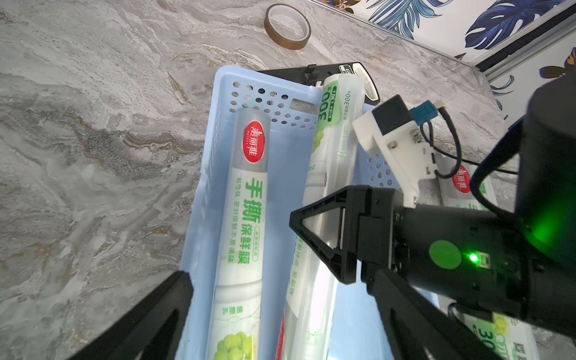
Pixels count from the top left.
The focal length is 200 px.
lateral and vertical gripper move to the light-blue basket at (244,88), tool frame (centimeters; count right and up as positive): (-4.6, 6.3)
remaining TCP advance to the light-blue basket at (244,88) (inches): 7.4
